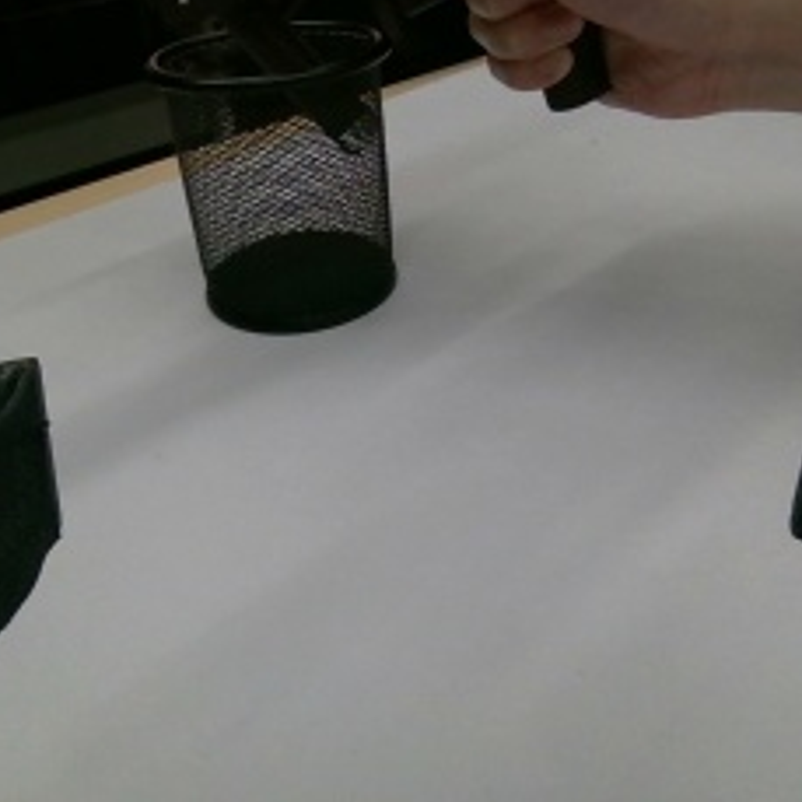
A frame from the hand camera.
[request] What's the cup's width?
[reply] 0.075 m
[request] How far into the scene is the cup, counting from the camera?
[reply] 0.269 m
